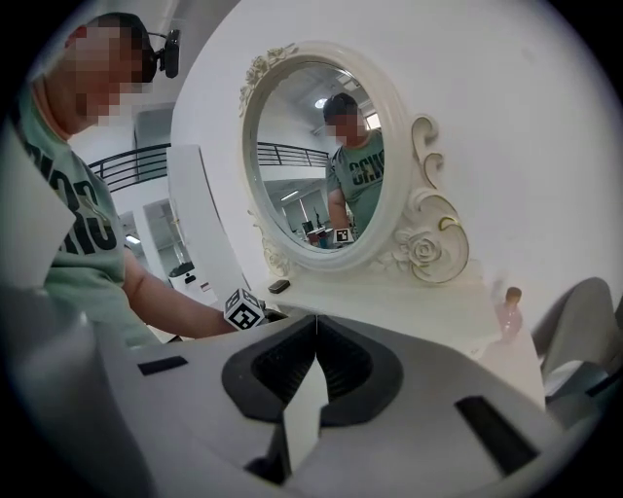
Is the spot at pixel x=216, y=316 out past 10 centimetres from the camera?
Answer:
Yes
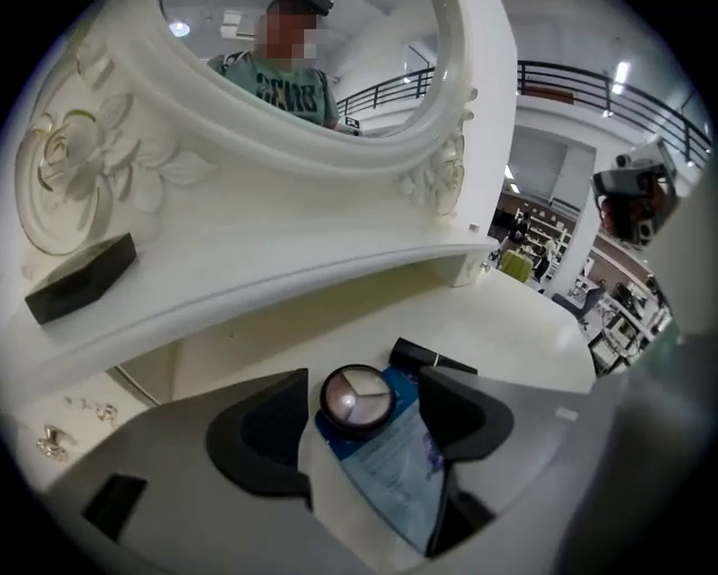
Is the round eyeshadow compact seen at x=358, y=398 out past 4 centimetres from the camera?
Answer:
Yes
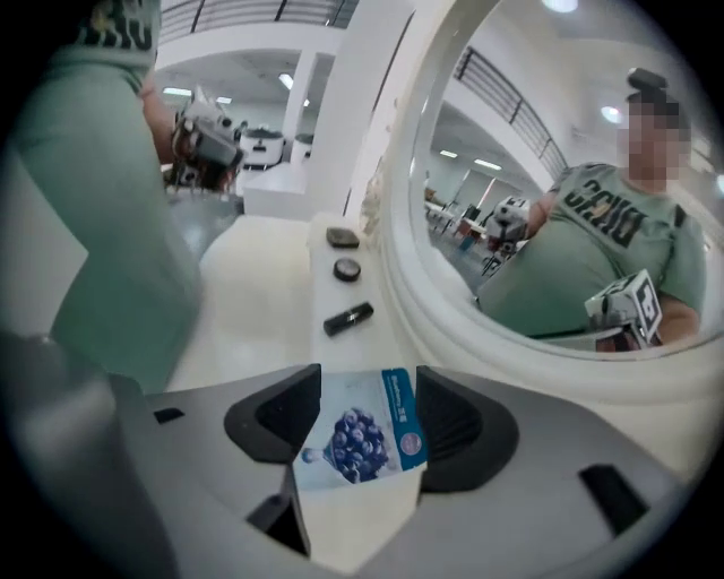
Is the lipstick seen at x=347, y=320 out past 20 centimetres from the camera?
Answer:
Yes
